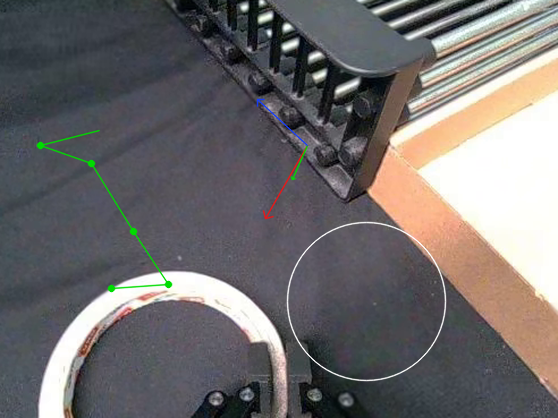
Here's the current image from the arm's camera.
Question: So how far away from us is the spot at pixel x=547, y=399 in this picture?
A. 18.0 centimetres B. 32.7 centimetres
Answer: A

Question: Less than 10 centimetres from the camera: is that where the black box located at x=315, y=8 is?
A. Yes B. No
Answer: B

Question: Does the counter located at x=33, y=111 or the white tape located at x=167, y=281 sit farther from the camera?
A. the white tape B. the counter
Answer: B

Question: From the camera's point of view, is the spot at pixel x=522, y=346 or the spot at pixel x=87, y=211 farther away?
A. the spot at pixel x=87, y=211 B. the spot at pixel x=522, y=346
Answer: A

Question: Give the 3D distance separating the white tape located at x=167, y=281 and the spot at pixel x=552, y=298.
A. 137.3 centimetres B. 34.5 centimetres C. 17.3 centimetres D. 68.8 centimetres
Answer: C

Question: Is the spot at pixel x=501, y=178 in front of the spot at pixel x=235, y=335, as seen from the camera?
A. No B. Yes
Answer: A

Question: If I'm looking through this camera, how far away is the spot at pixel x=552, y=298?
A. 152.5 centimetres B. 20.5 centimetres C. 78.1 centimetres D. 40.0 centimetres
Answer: B

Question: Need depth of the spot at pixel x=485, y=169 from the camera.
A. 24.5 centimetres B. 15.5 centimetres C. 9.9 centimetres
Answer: A

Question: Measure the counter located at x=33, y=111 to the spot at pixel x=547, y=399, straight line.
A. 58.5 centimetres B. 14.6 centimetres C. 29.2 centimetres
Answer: C

